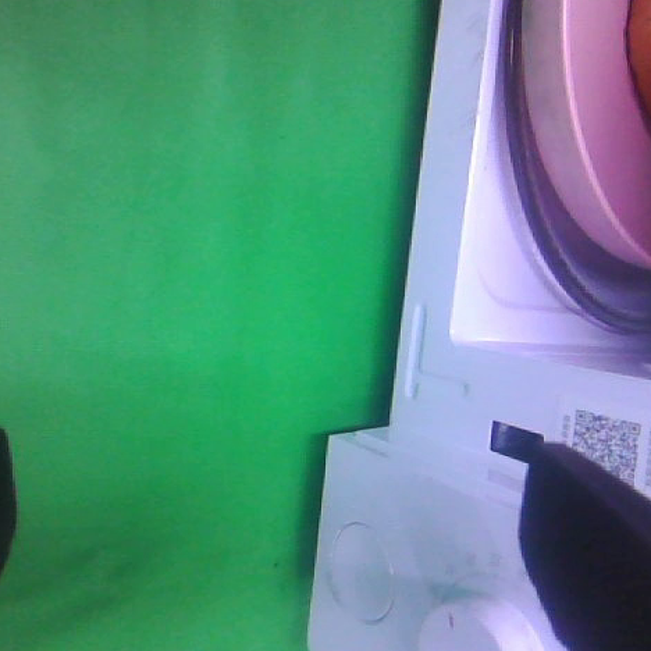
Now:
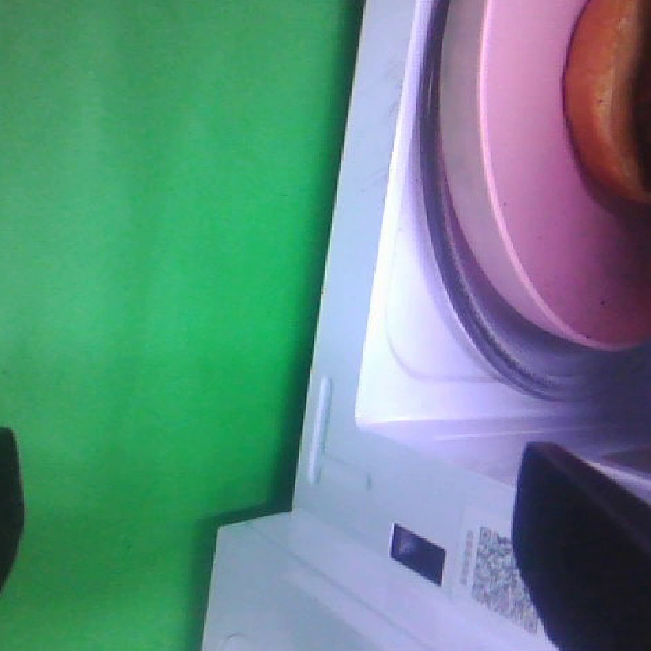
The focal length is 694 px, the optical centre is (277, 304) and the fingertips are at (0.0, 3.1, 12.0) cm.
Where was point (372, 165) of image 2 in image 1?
[460, 109]
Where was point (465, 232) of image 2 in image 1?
[546, 166]
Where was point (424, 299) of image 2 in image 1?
[507, 234]
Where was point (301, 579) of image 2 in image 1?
[412, 464]
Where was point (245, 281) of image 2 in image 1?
[343, 221]
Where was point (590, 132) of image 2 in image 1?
out of view
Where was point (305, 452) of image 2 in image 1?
[401, 373]
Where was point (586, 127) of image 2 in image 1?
[650, 72]
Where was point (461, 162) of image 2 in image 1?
[545, 97]
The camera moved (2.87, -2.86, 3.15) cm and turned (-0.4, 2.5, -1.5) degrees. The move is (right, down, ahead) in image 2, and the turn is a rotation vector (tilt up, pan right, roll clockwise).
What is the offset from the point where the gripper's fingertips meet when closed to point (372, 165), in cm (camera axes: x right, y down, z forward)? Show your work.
Same point in image 1: (460, 109)
Lens distortion: small
Corrected for the turn = (460, 109) rotated by (0.4, -2.5, 1.5) degrees = (433, 110)
Disparity in x = 433 - 372 = 61 px
Pixels from centre = 433 - 277 = 156 px
Depth = (focal length * move right - pixels from centre * move ahead) / disparity = (694 * 2.87 - 156 * 3.15) / 61 = (1991.78 - 491.4) / 61 = 1500.38 / 61 = 24.6 cm
Right of the camera = (x - centre x) * depth / focal length = (372 - 277) * 24.6 / 694 = 3.4 cm
Down from the camera = (y - centre y) * depth / focal length = (165 - 304) * 24.6 / 694 = -4.9 cm
Offset = (right, down, depth) - fingertips = (3.4, -4.9, 24.6) - (0.0, 3.1, 12.0) = (3.4, -8.0, 12.6) cm
Between the fingers? no
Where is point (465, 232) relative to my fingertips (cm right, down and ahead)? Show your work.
Same point in image 1: (546, 166)
Lens distortion: small
Corrected for the turn = (546, 166) rotated by (0.4, -2.5, 1.5) degrees = (516, 170)
Disparity in y = 170 - 232 = -62 px
Pixels from centre = 170 - 304 = -134 px
Depth = (focal length * move down - pixels from centre * move ahead) / disparity = (694 * (-2.86) - (-134) * 3.15) / (-62) = (-1984.84 - (-422.1)) / (-62) = -1562.74 / (-62) = 25.2 cm
Right of the camera = (x - centre x) * depth / focal length = (465 - 277) * 25.2 / 694 = 6.8 cm
Down from the camera = (y - centre y) * depth / focal length = (232 - 304) * 25.2 / 694 = -2.6 cm
Offset = (right, down, depth) - fingertips = (6.8, -2.6, 25.2) - (0.0, 3.1, 12.0) = (6.8, -5.7, 13.2) cm
Between the fingers? no
